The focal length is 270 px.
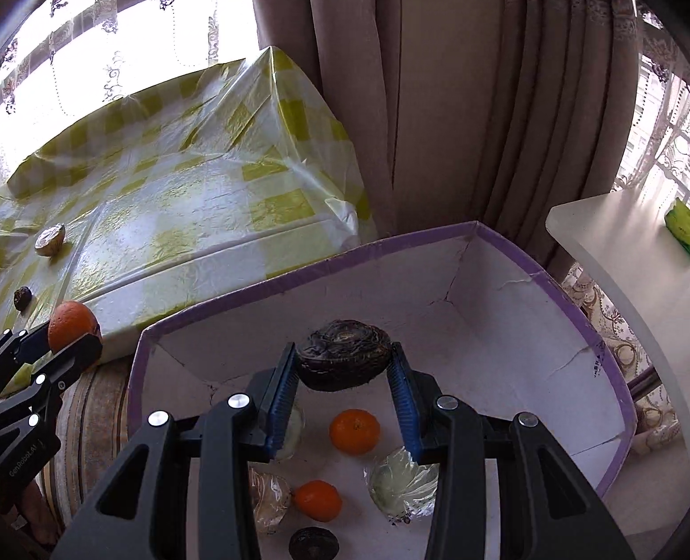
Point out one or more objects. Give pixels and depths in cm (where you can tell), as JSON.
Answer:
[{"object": "box", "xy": [534, 314], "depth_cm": 20.2}, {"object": "dark disc-like fruit", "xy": [313, 546]}]

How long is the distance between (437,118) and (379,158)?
234 millimetres

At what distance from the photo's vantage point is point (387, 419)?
22.6 centimetres

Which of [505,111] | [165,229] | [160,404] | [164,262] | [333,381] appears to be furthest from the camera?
[505,111]

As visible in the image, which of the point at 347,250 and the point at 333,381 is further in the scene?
the point at 347,250

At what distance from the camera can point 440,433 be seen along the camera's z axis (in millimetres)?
69

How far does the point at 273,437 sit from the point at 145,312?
172mm

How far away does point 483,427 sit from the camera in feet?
0.226

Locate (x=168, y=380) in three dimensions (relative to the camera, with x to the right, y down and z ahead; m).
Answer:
(-0.140, 0.079, 0.174)

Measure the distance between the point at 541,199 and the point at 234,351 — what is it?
0.683 meters

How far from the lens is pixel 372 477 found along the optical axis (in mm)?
177

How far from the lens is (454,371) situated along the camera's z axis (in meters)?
0.253

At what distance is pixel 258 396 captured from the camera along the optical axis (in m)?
0.082

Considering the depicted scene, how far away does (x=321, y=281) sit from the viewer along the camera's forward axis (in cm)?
20.7

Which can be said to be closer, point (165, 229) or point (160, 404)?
point (160, 404)

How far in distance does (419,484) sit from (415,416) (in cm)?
13.7

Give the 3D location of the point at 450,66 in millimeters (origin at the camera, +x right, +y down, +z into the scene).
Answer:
(233, -474, 437)

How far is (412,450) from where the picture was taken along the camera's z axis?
0.220 ft
